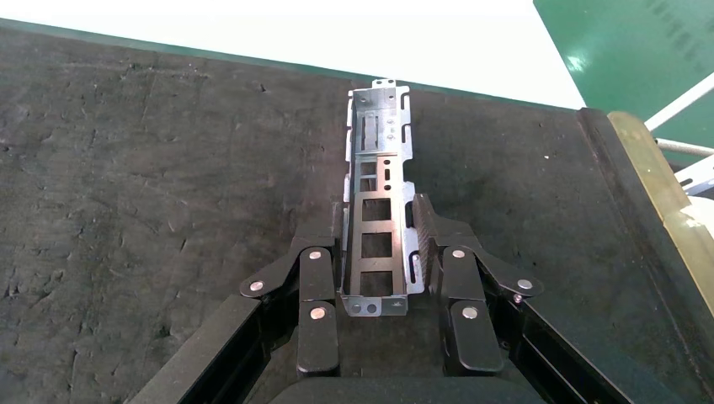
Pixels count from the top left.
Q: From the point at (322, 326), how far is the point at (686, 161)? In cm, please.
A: The distance is about 125.9 centimeters.
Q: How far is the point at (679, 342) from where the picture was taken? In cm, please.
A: It's roughly 20.8 centimeters from the lens.
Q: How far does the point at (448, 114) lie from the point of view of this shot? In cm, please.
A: The point at (448, 114) sits about 25.5 centimeters away.
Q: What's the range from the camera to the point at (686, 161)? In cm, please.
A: The point at (686, 161) sits about 97.0 centimeters away.
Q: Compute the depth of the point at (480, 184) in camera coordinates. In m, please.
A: Maybe 0.229 meters.
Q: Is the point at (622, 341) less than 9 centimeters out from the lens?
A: no
